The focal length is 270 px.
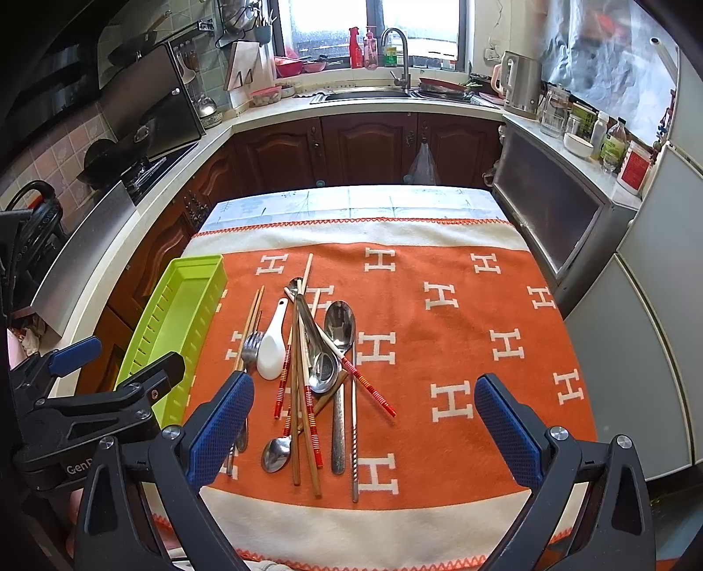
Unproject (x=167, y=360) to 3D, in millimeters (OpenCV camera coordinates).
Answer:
(-113, 34, 122)

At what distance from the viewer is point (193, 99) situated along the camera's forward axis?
0.738 m

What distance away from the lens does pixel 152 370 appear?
0.359 ft

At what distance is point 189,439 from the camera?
0.066 meters

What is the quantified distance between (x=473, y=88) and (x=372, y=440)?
4.900 feet

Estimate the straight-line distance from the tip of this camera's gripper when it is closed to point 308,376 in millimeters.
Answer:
182

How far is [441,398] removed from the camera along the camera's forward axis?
283mm

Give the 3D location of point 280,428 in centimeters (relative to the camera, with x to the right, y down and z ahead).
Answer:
(-9.4, 14.2, 27.0)

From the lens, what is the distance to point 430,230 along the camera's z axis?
0.455 meters

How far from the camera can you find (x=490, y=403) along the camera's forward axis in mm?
96

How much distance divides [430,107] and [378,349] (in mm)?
944

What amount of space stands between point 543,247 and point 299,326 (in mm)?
821

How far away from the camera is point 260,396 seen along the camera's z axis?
293 millimetres

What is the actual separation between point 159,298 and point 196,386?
0.568ft

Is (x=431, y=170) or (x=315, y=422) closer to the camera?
(x=315, y=422)

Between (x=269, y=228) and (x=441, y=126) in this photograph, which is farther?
(x=441, y=126)

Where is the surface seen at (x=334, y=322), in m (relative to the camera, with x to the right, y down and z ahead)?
(-0.036, 0.025, 0.332)

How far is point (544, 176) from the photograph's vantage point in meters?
0.667

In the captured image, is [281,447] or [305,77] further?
[305,77]

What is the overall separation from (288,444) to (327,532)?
0.349ft

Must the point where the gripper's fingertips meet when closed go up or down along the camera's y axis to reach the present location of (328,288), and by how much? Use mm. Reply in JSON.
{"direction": "up", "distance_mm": 56}

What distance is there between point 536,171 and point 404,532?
3.319 ft

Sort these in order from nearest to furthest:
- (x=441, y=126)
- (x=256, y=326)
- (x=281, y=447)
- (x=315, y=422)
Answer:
(x=281, y=447), (x=315, y=422), (x=256, y=326), (x=441, y=126)

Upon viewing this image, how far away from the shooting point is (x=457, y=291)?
37.4 cm

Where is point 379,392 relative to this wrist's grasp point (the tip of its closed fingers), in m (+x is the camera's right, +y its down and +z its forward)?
(0.017, 0.066, 0.164)

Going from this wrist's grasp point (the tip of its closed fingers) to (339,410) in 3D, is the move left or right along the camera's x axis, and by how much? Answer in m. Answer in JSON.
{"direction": "left", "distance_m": 0.027}

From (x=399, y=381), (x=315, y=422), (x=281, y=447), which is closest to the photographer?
(x=281, y=447)
